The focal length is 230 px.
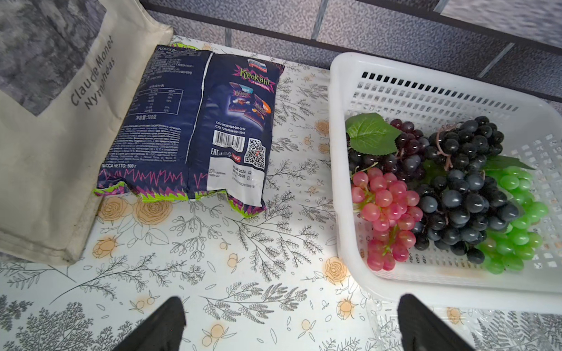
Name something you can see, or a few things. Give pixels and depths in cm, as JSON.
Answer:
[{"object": "desk", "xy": [240, 254], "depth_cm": 26.5}]

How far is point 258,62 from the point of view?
0.334 meters

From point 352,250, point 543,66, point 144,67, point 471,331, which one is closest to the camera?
point 352,250

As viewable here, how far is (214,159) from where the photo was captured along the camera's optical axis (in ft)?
0.872

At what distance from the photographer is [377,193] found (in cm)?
26.2

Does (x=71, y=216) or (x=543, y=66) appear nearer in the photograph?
(x=71, y=216)

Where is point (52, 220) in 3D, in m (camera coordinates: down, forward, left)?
(0.039, 0.224, 0.213)

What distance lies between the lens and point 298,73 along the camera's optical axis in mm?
410

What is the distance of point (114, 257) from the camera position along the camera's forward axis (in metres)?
0.243

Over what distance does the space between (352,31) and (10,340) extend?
1.755 feet

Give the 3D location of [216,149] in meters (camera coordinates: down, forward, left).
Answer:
(-0.028, 0.273, 0.075)

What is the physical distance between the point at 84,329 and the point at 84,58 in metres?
0.246

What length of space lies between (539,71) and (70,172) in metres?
0.783

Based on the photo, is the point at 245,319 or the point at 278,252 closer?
the point at 245,319

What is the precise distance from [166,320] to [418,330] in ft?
0.295

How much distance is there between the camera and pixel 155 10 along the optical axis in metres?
0.371

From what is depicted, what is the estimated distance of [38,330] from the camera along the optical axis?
21.0 cm

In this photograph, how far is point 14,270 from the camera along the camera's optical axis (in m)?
0.224
